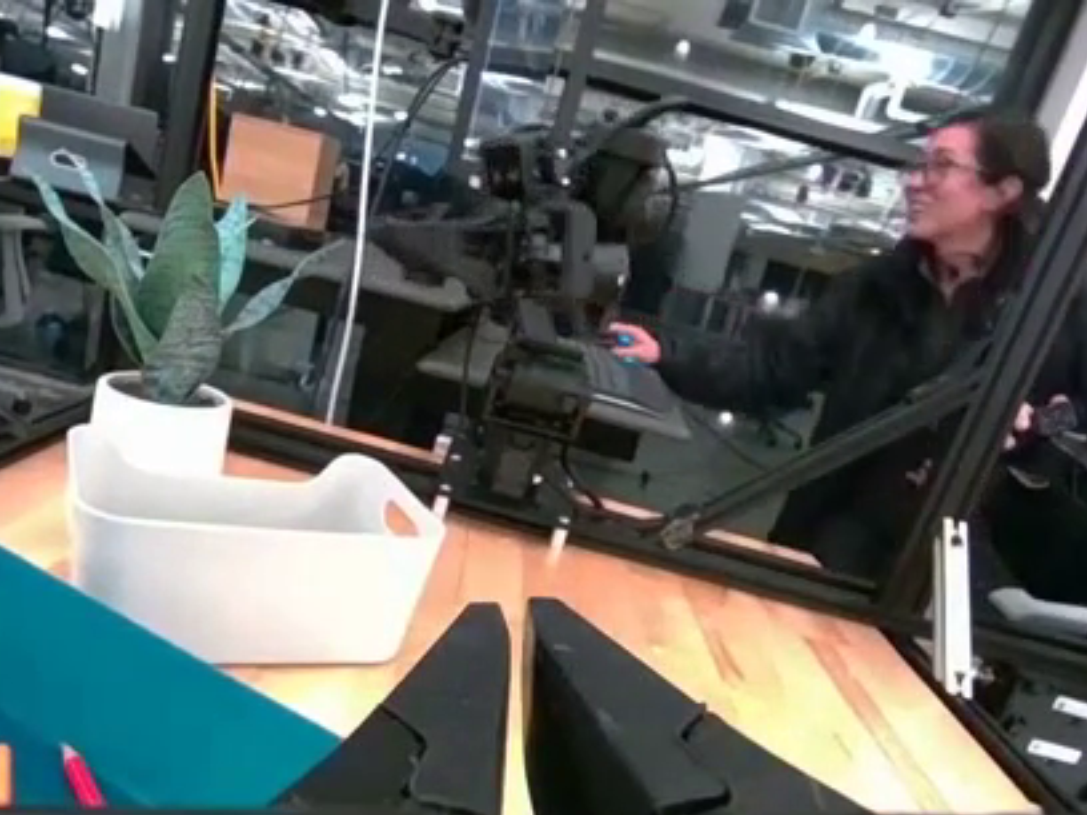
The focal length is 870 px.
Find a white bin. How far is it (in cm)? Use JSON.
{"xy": [257, 568], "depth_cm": 43.3}
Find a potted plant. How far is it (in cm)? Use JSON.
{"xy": [163, 414], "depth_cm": 61.9}
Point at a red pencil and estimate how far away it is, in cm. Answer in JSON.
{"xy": [81, 776], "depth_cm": 33.9}
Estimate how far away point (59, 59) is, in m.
2.780
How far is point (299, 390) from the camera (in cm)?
118.4
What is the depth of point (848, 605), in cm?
78.3
